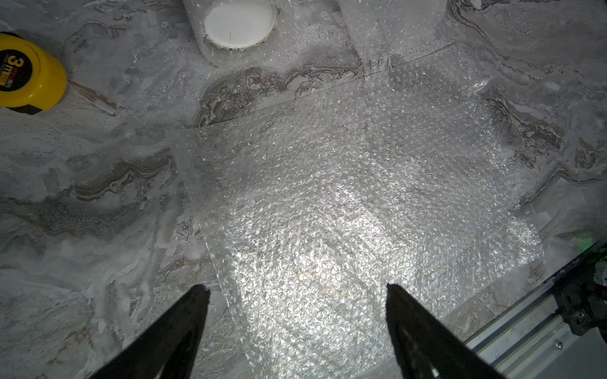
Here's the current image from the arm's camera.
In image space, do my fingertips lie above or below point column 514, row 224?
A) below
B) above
A)

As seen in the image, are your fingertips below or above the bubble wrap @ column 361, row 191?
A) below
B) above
A)

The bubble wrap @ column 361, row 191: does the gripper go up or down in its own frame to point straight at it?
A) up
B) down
B)

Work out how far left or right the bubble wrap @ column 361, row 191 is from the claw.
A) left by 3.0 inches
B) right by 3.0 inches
B)

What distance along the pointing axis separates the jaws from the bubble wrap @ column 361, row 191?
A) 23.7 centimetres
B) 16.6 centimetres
B)

